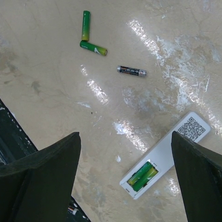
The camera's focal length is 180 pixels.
* **foreground pick, the point at (95, 85) vs the remote control seen at (162, 157):** The remote control seen at (162, 157).
* **the point at (59, 132) / the point at (188, 57) distance:** 23cm.
* **the point at (59, 132) depth from viewpoint:** 31cm.
* **depth at the point at (101, 99):** 29cm.
* **measured depth of the point at (52, 108):** 31cm.
* **range the remote control seen at (162, 157) to the point at (95, 85):** 15cm.
